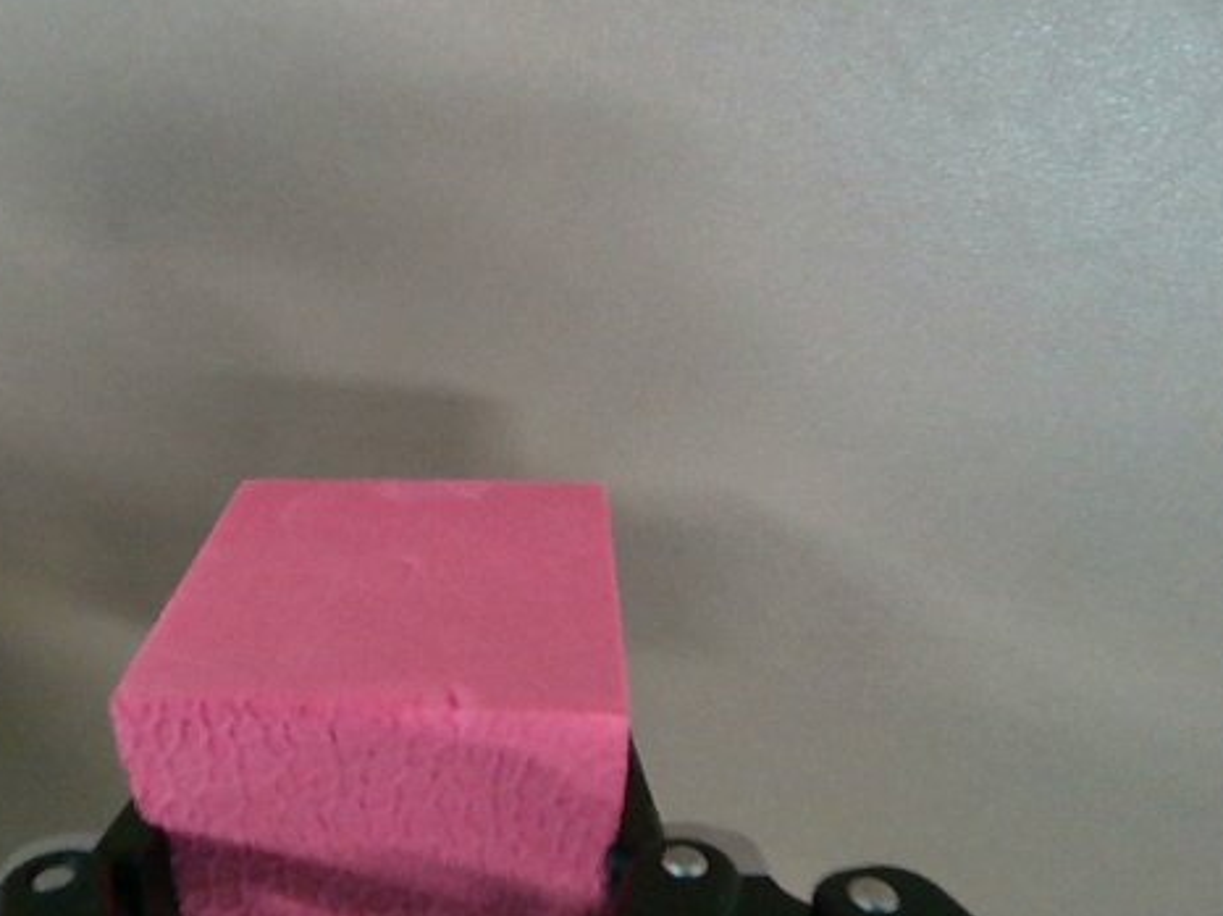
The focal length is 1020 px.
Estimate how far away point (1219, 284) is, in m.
0.186
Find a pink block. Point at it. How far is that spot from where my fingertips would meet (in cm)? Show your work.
Where the fingertips would meet: at (403, 765), depth ≈ 16.4 cm
Pink block: at (373, 694), depth ≈ 11.7 cm
Forward = object depth − fingertip depth = 11.7 − 16.4 = -4.7 cm
Right of the fingertips ≈ 0.0 cm
Down from the fingertips ≈ -2.5 cm
Straight-line distance = √(forward² + right² + down²) = √((-4.7)² + 0.0² + (-2.5)²) = 5.3 cm
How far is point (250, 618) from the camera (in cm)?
13.2
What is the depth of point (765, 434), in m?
0.210
